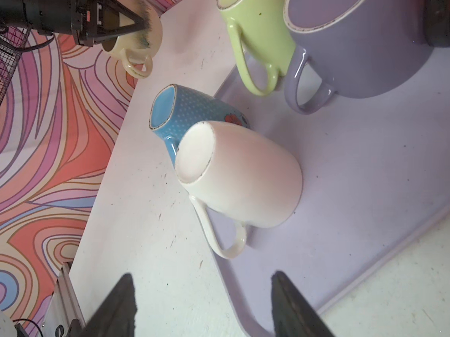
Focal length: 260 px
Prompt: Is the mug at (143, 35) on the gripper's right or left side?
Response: left

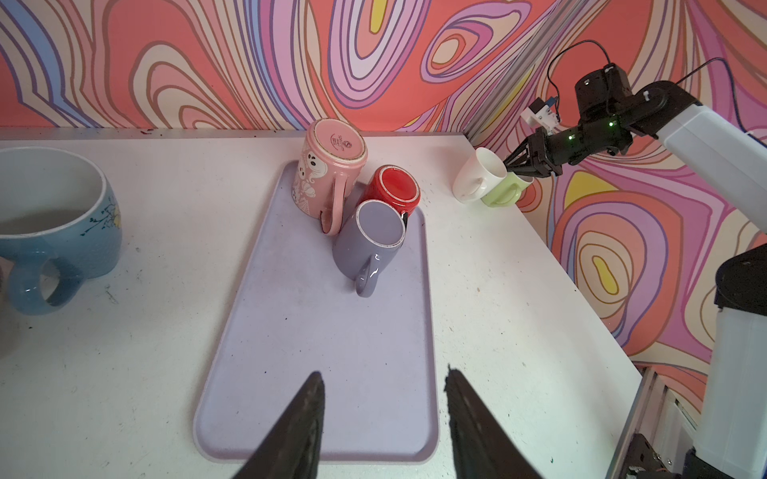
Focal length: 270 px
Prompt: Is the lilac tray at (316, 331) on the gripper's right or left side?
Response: left

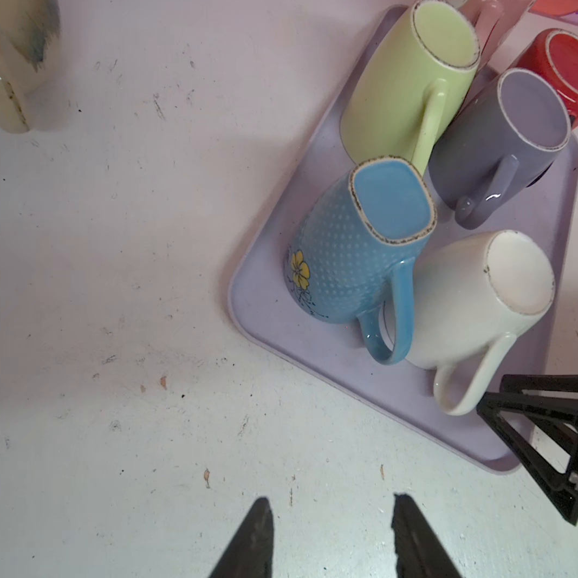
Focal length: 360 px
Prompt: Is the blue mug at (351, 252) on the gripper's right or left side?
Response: right

